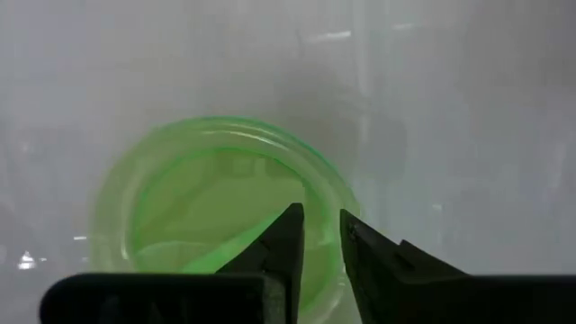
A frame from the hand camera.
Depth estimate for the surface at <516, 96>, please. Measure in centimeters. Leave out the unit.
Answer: 15.0
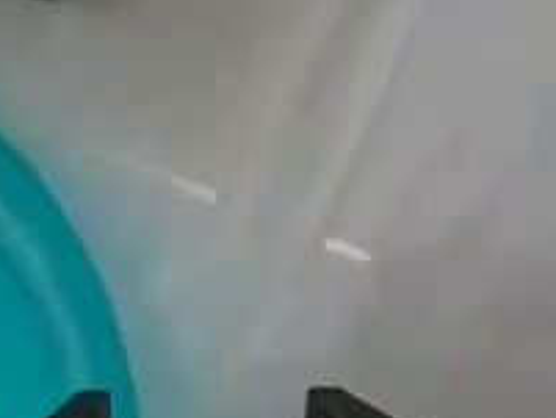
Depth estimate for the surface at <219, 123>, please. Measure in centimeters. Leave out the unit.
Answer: 16.2
